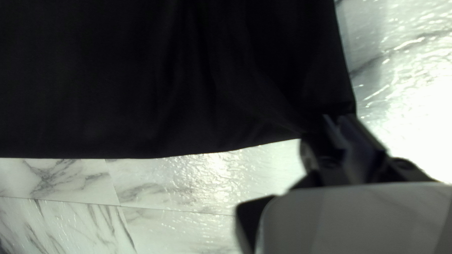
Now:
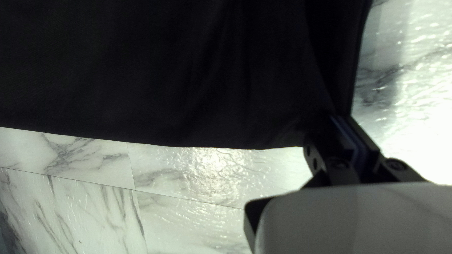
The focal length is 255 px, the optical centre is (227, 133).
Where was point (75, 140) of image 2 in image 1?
[57, 163]
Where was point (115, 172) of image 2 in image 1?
[98, 191]
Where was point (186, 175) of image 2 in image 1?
[166, 188]
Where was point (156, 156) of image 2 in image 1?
[136, 173]
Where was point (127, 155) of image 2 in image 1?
[108, 173]
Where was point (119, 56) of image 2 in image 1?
[87, 82]
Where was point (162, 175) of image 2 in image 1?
[144, 190]
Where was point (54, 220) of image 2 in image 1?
[47, 241]
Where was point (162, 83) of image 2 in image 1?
[130, 104]
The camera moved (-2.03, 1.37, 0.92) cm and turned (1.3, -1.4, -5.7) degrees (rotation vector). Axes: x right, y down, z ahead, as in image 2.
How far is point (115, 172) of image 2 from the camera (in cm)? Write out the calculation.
Match in image 1: (98, 191)
Lens distortion: small
Without the rotation = (98, 191) rotated by (-1.3, 1.4, 5.7) degrees = (100, 184)
Parallax in x = 100 - 115 = -15 px
Pixels from centre = 100 - 227 = -127 px
Depth = (focal length × move right - pixels from centre × move ahead) / parallax = (255 × (-2.03) - (-127) × 0.92) / (-15) = (-517.65 - (-116.84)) / (-15) = -400.81 / (-15) = 26.7 cm
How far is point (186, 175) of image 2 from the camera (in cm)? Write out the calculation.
Match in image 1: (166, 188)
Lens distortion: small
Without the rotation = (166, 188) rotated by (-1.3, 1.4, 5.7) degrees = (167, 188)
Parallax in x = 167 - 186 = -19 px
Pixels from centre = 167 - 227 = -60 px
Depth = (focal length × move right - pixels from centre × move ahead) / parallax = (255 × (-2.03) - (-60) × 0.92) / (-19) = (-517.65 - (-55.2)) / (-19) = -462.45 / (-19) = 24.3 cm
